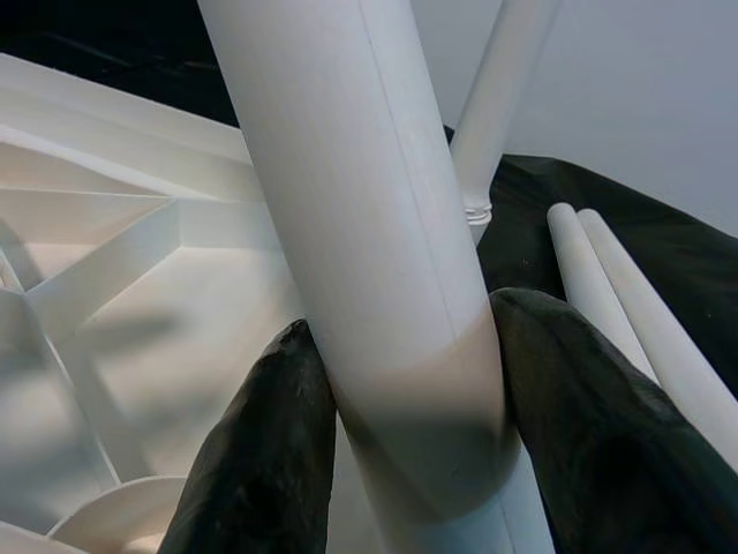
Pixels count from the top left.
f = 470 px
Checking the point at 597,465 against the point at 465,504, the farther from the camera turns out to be the point at 465,504.
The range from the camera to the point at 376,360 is 77 mm.
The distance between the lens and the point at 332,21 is 67 mm.
